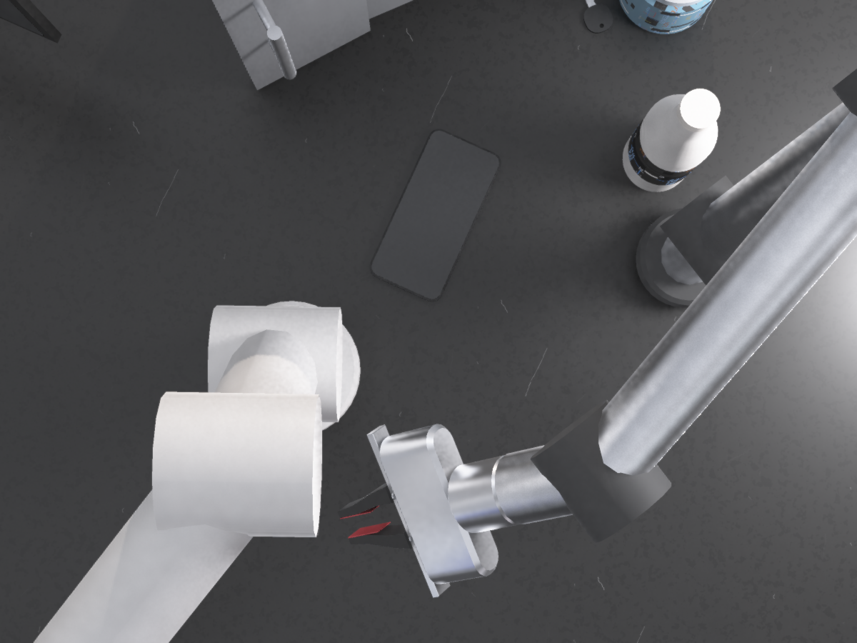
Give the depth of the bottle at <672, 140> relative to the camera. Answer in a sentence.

That's 1.274 metres.

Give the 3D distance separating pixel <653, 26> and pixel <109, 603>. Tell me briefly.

roughly 0.721 metres

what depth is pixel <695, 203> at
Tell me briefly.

Roughly 1.229 metres from the viewpoint.

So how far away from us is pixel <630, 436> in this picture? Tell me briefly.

Roughly 1.039 metres.

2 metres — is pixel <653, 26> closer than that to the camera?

yep

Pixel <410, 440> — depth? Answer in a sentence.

It's about 1.145 metres away.

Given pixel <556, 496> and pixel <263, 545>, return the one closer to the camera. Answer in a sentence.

Pretty sure it's pixel <556, 496>.

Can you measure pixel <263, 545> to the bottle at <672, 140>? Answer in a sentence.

The distance is about 0.501 metres.

